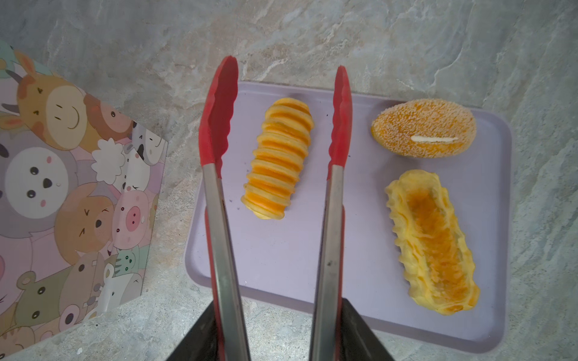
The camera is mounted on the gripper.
**When the gripper slides sideways to push the seeded bun located at (424, 132), which side of the gripper trails, left or right, from the camera's view?**
Left

**Which object has less sideways clearance from the picture's right border, the seeded bun located at (424, 132) or the ridged loaf located at (278, 159)?**
The seeded bun

**Which image direction, left or right, takes a centred tool toward the frilled yellow loaf located at (433, 246)?**
Right

**Which of the ridged loaf located at (278, 159) or the frilled yellow loaf located at (433, 246) survives longer if the picture is cropped upward from its bottom?**
The ridged loaf

